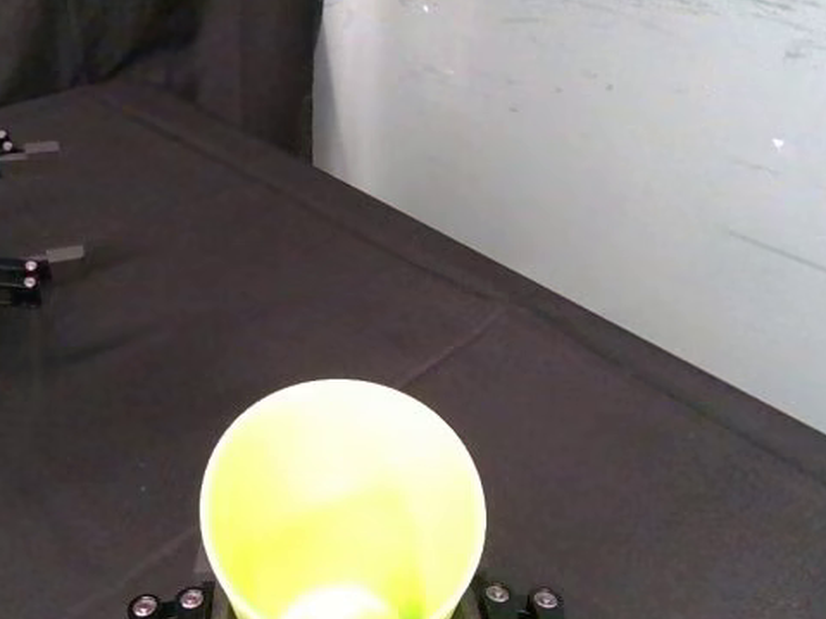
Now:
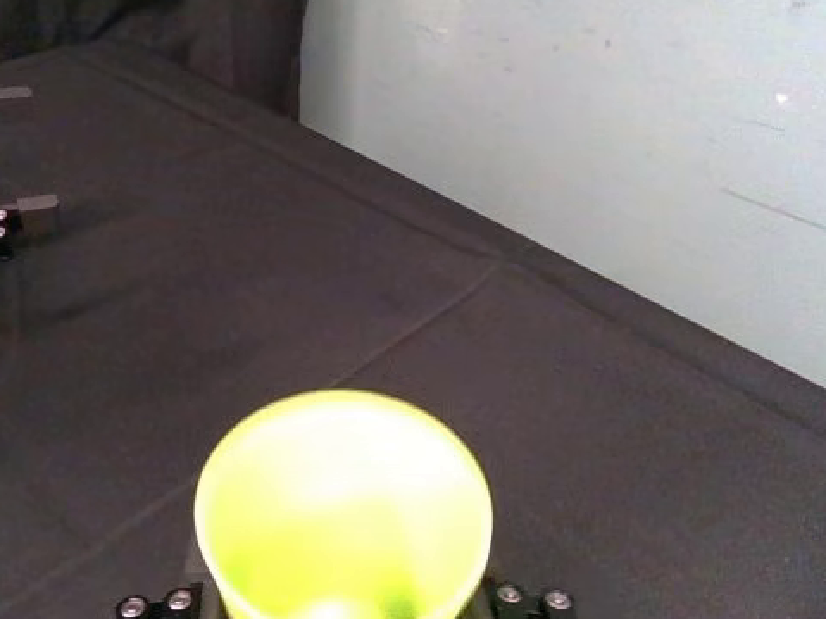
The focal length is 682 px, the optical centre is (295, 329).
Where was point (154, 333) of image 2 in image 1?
[172, 373]
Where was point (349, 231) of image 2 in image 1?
[359, 273]
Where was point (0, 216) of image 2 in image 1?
[31, 267]
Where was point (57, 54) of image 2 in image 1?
[76, 94]
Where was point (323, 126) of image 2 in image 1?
[334, 167]
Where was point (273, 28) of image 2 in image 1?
[285, 69]
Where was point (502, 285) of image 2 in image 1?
[507, 327]
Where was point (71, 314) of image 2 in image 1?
[92, 354]
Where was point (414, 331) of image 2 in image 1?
[422, 373]
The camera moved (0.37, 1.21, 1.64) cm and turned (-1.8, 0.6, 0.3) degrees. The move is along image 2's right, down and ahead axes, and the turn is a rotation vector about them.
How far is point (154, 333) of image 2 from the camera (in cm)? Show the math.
Same point in image 1: (172, 373)
Lens distortion: small
With the camera's turn undone = (172, 373) rotated by (1.8, -0.6, -0.3) degrees = (165, 352)
Parallax in y = 352 − 333 = 19 px
Pixels from centre = 352 − 329 = 23 px
Depth = (focal length × move down − pixels from centre × move ahead) / parallax = (682 × 1.21 − 23 × 1.64) / 19 = (825.22 − 37.72) / 19 = 787.5 / 19 = 41.4 cm
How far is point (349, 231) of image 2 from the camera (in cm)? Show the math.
Same point in image 1: (359, 273)
Lens distortion: small
With the camera's turn undone = (359, 273) rotated by (1.8, -0.6, -0.3) degrees = (352, 251)
Parallax in y = 251 − 231 = 20 px
Pixels from centre = 251 − 329 = -78 px
Depth = (focal length × move down − pixels from centre × move ahead) / parallax = (682 × 1.21 − (-78) × 1.64) / 20 = (825.22 − (-127.92)) / 20 = 953.14 / 20 = 47.7 cm
